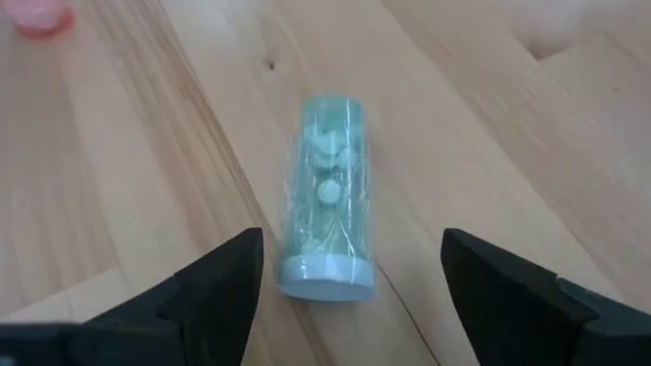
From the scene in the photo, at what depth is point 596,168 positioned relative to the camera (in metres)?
0.141

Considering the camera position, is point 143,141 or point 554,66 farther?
point 554,66

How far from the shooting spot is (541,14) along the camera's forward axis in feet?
0.583

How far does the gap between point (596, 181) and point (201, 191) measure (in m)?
0.146

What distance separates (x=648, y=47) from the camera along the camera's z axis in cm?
17.2

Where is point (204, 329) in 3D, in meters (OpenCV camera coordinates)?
(-0.021, 0.026, 0.065)

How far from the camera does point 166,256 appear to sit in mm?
118

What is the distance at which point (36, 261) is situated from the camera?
0.115m

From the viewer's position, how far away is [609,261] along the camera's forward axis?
0.412 feet

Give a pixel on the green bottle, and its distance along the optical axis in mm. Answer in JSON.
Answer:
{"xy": [327, 193], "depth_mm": 106}

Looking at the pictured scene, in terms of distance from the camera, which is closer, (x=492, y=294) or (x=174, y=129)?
(x=492, y=294)

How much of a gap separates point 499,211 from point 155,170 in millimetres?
123

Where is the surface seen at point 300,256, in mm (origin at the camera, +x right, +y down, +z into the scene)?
(-6, 19, 95)

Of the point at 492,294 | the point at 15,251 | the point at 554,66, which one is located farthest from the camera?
the point at 554,66

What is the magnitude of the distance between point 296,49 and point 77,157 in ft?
0.309

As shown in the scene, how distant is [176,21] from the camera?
0.529 ft

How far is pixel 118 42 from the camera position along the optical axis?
0.506 ft

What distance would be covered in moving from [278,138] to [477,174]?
0.247 ft
